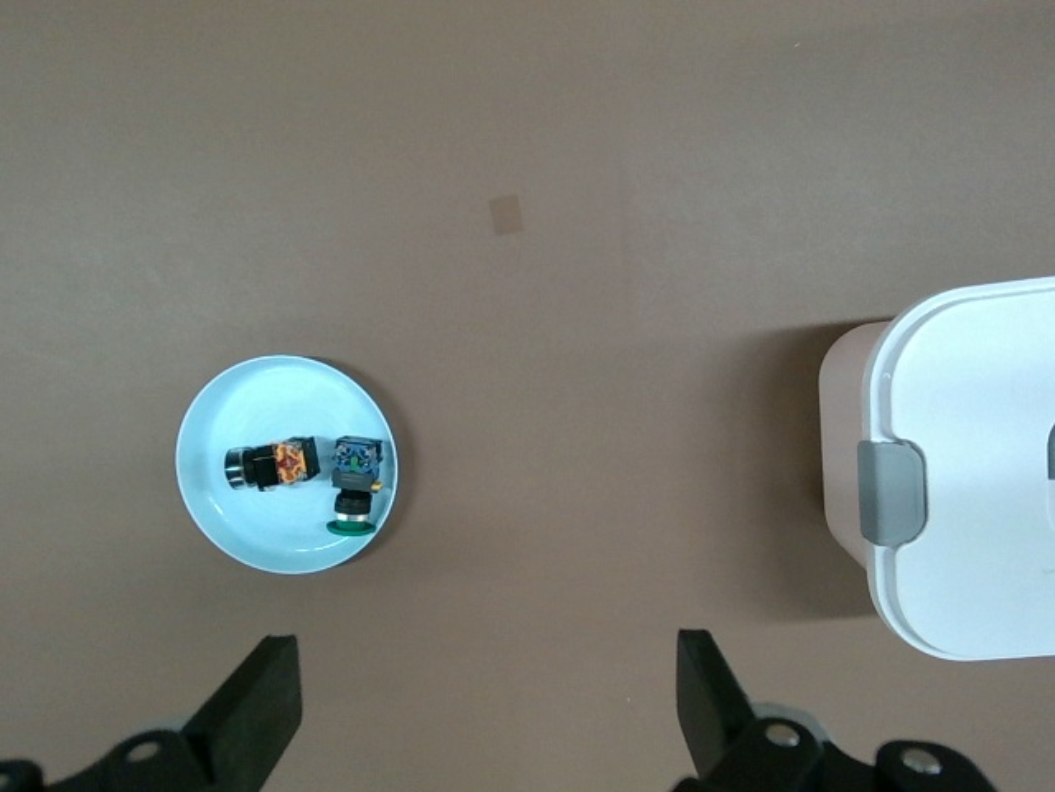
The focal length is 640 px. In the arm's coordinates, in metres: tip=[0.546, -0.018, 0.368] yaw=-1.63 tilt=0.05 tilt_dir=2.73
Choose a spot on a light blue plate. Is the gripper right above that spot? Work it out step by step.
Light blue plate: pixel (276, 396)
Going straight down, the gripper lands at: (528, 417)
Gap right in the image ≈ -0.212 m
Gap up in the image ≈ 0.022 m
Image right, in the arm's axes = (cos(yaw), sin(yaw)) = (cos(-1.63), sin(-1.63)) = (-0.059, -0.998)
Image up, in the arm's axes = (-sin(yaw), cos(yaw)) = (0.998, -0.059)
Move = gap right × image right + gap up × image up = -0.212 × (-0.059, -0.998) + 0.022 × (0.998, -0.059) = (0.034, 0.210) m
Goal = tip + move = (0.546, -0.018) + (0.034, 0.210) = (0.580, 0.192) m
Distance to move = √(0.034² + 0.210²) = 0.213 m
Lined up (within 0.02 m)? 0.213 ≥ 0.02, so no
